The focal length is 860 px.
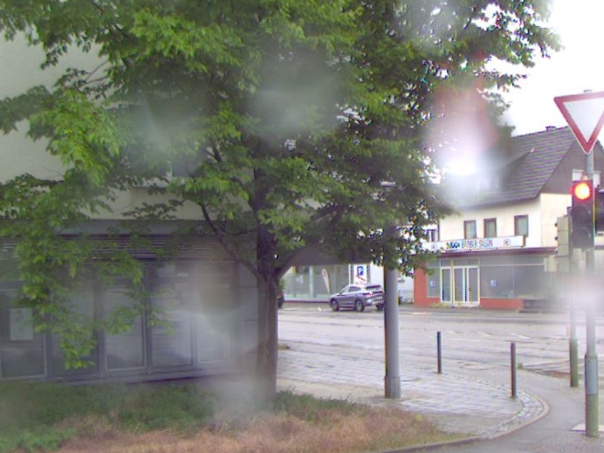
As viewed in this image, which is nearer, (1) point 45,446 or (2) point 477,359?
(1) point 45,446

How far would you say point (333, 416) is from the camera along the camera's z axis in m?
9.47

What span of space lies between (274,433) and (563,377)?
1049 centimetres

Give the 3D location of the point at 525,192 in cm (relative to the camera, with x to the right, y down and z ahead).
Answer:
(1333, -194, 5113)

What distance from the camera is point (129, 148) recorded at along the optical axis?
27.6ft

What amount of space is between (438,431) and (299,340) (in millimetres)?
18835

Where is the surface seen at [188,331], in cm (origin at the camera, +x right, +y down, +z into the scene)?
(-172, 155, 1322)

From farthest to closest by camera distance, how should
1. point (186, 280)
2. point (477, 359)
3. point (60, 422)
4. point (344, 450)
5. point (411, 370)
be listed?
point (477, 359)
point (411, 370)
point (186, 280)
point (344, 450)
point (60, 422)

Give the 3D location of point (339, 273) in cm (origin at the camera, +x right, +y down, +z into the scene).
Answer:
(287, 346, 6536)

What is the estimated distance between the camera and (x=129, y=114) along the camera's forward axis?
25.2 feet

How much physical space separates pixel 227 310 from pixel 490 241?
38650 millimetres

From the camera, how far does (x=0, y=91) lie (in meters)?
9.84

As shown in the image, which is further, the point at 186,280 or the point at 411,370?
the point at 411,370

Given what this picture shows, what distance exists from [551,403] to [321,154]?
5958 millimetres

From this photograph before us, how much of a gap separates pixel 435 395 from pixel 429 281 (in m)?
42.4

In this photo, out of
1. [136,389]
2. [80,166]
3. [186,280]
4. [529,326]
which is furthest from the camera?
[529,326]

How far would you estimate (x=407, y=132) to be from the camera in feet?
31.2

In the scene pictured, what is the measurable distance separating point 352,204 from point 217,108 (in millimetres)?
2484

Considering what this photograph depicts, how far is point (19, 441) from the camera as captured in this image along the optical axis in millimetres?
7017

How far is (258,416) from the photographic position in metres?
8.42

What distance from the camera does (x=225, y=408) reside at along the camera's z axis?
855 centimetres

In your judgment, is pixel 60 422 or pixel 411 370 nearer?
pixel 60 422

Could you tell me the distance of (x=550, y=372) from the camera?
18704 millimetres
